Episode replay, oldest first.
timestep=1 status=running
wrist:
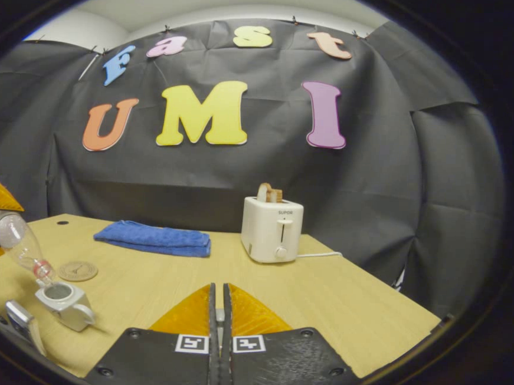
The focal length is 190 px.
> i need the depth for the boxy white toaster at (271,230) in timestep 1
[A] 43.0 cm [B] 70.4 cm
A
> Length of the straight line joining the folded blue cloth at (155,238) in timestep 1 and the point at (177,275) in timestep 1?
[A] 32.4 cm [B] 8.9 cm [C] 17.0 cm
C
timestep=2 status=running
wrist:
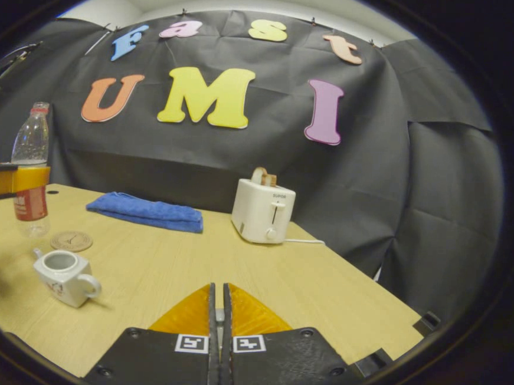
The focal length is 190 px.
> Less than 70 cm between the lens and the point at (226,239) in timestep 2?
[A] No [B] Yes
B
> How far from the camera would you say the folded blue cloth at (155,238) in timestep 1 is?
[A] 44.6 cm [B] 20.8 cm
A
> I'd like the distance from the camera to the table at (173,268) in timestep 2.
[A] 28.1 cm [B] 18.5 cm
A
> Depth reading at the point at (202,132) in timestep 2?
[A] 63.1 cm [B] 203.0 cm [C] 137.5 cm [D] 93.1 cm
A
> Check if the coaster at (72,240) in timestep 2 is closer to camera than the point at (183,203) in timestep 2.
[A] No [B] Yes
B
